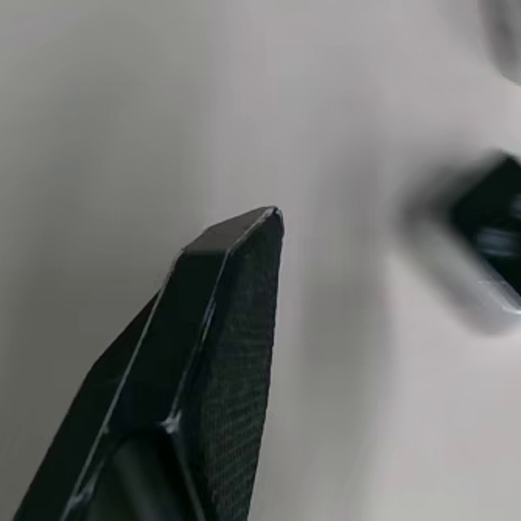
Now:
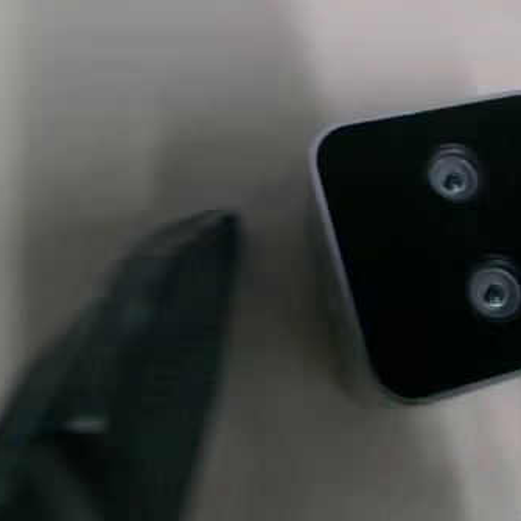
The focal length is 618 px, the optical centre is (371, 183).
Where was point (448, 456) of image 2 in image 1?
[496, 113]
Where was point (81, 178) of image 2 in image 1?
out of view
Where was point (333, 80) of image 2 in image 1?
out of view
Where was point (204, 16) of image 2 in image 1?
out of view
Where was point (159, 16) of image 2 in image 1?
out of view
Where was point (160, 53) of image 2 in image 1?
out of view
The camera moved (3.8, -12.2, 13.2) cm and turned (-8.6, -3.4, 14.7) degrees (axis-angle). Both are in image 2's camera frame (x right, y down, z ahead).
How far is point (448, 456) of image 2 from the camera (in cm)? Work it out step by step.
In image 1: (496, 113)
Lens distortion: small
With the camera's turn undone = (496, 113) rotated by (8.6, 3.4, -14.7) degrees = (504, -20)
Shift in y = -20 - 456 = -476 px
Pixels from centre = -20 - 183 = -203 px
Depth = (focal length * move down - pixels from centre * move ahead) / shift = (618 * (-12.2) - (-203) * 13.2) / (-476) = (-7539.6 - (-2679.6)) / (-476) = -4860 / (-476) = 10.2 cm
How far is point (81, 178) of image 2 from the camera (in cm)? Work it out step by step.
In image 1: out of view, so can't triangulate
Depth by eye: about 11.4 cm
